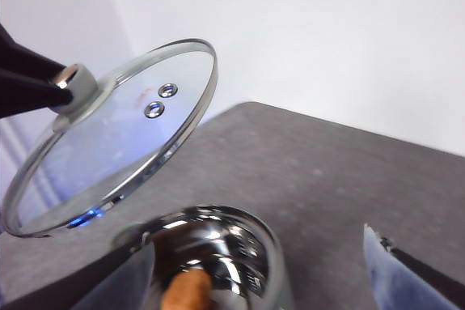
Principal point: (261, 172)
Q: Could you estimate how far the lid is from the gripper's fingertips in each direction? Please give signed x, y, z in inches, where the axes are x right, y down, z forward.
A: (-4.3, -2.2, 5.8)
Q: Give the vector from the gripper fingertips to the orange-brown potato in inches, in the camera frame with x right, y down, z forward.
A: (-3.5, 5.2, 11.9)
